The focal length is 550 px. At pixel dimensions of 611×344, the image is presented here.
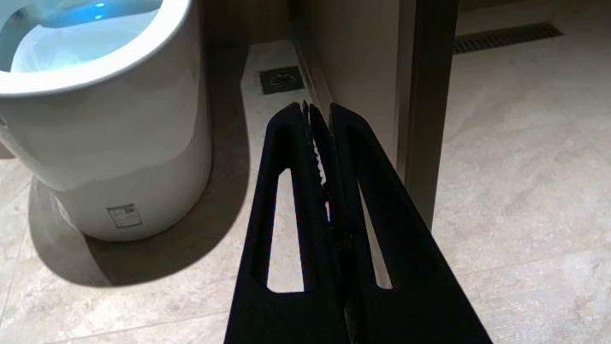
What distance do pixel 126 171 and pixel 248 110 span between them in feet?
1.489

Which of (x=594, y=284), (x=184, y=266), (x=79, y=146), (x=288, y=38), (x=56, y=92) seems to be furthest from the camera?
(x=288, y=38)

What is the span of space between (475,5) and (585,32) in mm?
277

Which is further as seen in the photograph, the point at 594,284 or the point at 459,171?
the point at 459,171

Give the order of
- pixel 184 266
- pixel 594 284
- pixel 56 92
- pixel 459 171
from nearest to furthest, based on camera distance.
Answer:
pixel 56 92
pixel 594 284
pixel 184 266
pixel 459 171

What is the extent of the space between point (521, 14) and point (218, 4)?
30.30 inches

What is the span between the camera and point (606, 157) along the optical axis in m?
1.045

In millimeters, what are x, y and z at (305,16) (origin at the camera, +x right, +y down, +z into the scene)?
(-1, -371, 1307)

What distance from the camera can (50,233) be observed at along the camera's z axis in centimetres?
102.5

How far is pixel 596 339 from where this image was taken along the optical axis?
0.795 metres

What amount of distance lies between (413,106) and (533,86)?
750mm

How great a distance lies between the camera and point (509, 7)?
1.441m

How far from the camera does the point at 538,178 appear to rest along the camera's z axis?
1.021 metres

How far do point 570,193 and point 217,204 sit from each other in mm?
630

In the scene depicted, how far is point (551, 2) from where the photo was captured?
1.449 m

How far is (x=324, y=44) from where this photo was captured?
3.558 feet

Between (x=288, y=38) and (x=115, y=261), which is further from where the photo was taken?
(x=288, y=38)

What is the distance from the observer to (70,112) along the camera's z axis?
2.279 feet

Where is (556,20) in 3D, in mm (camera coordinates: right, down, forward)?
(622, -377, 1388)

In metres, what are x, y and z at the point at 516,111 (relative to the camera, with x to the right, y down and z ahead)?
(0.430, -0.125, 1.153)

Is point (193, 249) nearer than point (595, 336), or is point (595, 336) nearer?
point (595, 336)

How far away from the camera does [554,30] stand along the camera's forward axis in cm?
135.8

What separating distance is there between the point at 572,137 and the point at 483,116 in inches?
6.55
